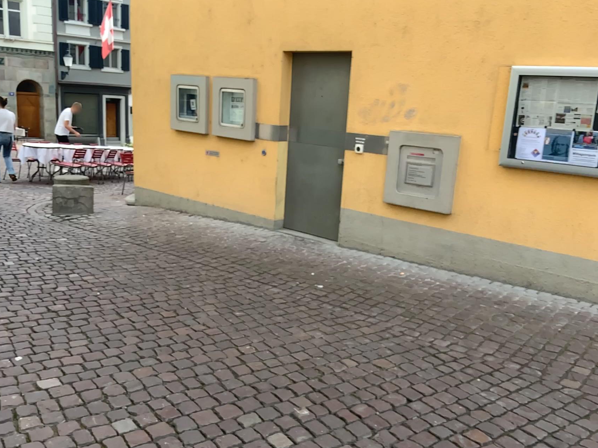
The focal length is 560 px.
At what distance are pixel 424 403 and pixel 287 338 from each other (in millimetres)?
967

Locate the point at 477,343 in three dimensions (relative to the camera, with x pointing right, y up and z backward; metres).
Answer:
(1.11, -0.74, -3.46)

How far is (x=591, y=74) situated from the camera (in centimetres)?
417

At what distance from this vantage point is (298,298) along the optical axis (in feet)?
13.5

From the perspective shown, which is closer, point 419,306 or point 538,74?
point 419,306

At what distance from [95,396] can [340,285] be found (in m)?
2.32

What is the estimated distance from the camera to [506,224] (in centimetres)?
487

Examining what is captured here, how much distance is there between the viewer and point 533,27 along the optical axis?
4515 mm

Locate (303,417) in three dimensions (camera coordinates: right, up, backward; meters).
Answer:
(0.02, -0.86, -2.51)

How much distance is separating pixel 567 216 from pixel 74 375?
379cm

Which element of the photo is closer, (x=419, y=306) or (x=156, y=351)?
(x=156, y=351)

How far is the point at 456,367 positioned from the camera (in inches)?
123

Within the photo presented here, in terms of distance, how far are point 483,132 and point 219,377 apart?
11.0ft

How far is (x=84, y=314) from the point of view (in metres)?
3.54

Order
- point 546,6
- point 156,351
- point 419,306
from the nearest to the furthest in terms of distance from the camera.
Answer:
point 156,351 < point 419,306 < point 546,6

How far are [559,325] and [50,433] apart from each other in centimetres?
317

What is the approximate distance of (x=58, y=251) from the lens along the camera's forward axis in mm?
5006

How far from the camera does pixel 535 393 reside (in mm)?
2868

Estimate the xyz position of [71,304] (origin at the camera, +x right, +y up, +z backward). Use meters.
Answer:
(-1.49, -0.53, -3.71)

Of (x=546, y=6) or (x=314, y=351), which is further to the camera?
(x=546, y=6)

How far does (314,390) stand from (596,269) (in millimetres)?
2863

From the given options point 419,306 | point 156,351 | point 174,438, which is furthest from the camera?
point 419,306

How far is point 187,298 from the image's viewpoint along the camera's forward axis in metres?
3.96
